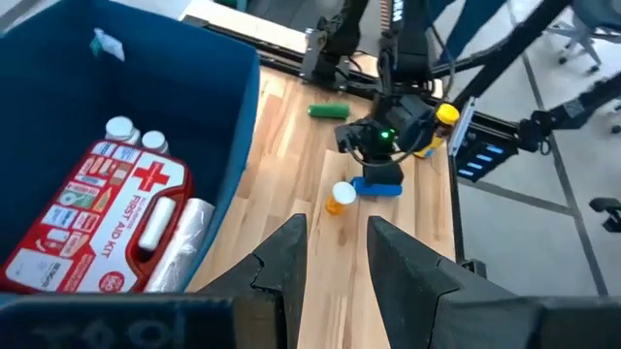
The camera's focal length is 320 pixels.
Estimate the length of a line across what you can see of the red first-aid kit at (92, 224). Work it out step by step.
Real span ≈ 17.3 cm
Endpoints: (54, 197), (152, 268)
Apparent span = √((152 − 54)² + (268 − 197)²) = 121 px
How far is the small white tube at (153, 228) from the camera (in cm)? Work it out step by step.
Real span ≈ 8.1 cm
Endpoints: (144, 249), (169, 198)
Apparent span = √((169 − 144)² + (249 − 198)²) = 57 px
Depth = focal length × real span / apparent span = 320 × 8.1 / 57 = 45.5 cm
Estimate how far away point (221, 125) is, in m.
0.576
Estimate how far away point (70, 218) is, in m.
0.433
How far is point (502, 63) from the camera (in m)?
0.704
